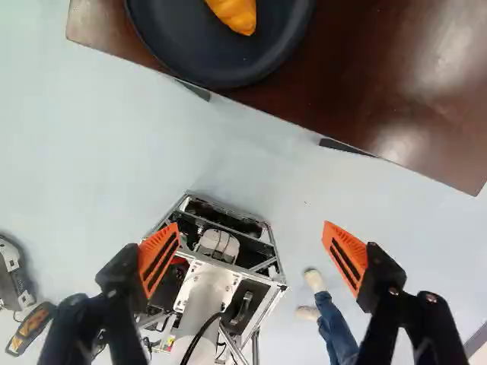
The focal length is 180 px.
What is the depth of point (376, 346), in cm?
7.9
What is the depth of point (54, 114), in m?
0.895
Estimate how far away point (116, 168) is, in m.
0.992
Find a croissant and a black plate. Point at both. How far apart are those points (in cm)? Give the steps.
Croissant: at (237, 14), depth: about 22.1 cm
Black plate: at (181, 30), depth: about 25.2 cm
Offset across the image: about 8.2 cm
Depth offset = 25.2 - 22.1 = 3.1 cm
Straight-line distance = sqrt(offset across the image^2 + depth offset^2) = sqrt(8.2^2 + 3.1^2) = 8.8 cm
